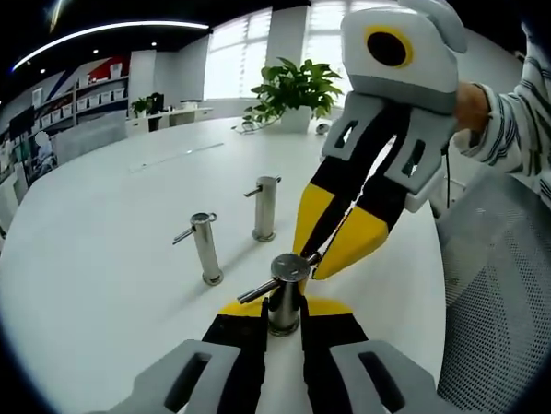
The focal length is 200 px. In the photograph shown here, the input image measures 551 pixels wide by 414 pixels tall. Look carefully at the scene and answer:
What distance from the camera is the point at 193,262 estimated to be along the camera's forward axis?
0.553 feet

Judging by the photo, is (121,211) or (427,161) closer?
(427,161)

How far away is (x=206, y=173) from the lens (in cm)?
35.1

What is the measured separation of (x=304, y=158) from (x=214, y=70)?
3938mm

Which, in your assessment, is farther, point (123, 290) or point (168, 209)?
point (168, 209)

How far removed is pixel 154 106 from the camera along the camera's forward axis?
2536mm

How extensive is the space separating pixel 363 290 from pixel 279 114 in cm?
79.9

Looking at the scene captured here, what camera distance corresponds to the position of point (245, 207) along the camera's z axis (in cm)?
26.0

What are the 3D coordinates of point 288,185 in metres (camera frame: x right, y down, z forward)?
(0.022, -0.036, 0.327)

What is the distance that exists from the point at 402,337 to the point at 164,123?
439.9 cm

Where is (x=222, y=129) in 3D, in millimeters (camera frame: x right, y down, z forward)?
(-235, -343, 796)

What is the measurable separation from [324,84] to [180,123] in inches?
125.75

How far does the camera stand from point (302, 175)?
1.229 feet

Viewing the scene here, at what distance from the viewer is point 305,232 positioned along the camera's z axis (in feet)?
0.355

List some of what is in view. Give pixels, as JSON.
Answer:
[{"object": "cotter pin", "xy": [258, 291]}]

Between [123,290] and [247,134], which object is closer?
[123,290]

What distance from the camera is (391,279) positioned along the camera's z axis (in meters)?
0.163

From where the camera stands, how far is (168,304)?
0.125 m
